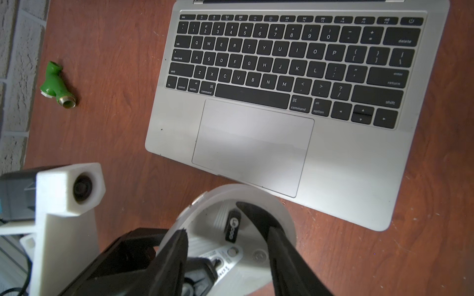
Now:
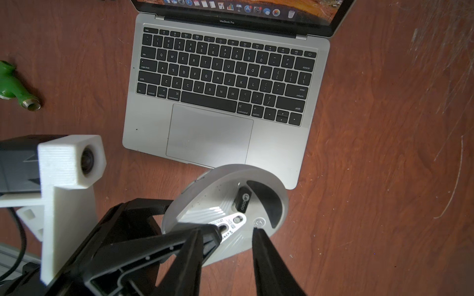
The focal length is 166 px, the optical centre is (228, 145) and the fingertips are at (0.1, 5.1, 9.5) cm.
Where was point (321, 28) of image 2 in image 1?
out of view
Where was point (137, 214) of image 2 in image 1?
[137, 244]
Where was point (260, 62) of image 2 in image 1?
[327, 40]
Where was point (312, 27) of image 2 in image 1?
out of view
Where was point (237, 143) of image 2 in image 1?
[288, 152]
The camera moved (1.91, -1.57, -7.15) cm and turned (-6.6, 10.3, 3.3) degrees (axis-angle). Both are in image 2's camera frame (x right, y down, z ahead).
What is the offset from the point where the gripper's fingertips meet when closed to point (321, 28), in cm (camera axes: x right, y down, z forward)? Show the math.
Same point in image 1: out of view, so can't triangulate
Estimated depth ≈ 22.4 cm
Right of the camera ≈ 12.5 cm
Down from the camera ≈ -14.7 cm
Offset = (right, down, depth) − fingertips = (12.5, -14.7, 22.4) − (0.1, 5.1, 9.5) = (12.4, -19.8, 12.9) cm
Would closing now pinch that exact spot? no
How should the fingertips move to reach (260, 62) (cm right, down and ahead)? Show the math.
Same point in image 1: (327, 40)
Lens distortion: small
With the camera's turn undone = (327, 40) rotated by (6.6, -10.3, -3.3) degrees = (290, 17)
Shift in y = 17 − 62 = -45 px
Pixels from centre = 17 − 145 = -128 px
Depth = (focal length × move down − pixels from centre × move ahead) ÷ shift = (166 × (-1.57) − (-128) × (-7.15)) ÷ (-45) = (-260.62 − 915.2) ÷ (-45) = -1175.82 ÷ (-45) = 26.1 cm
Right of the camera ≈ 5.0 cm
Down from the camera ≈ -12.1 cm
Offset = (right, down, depth) − fingertips = (5.0, -12.1, 26.1) − (0.1, 5.1, 9.5) = (4.9, -17.2, 16.6) cm
Would closing now pinch that exact spot? no
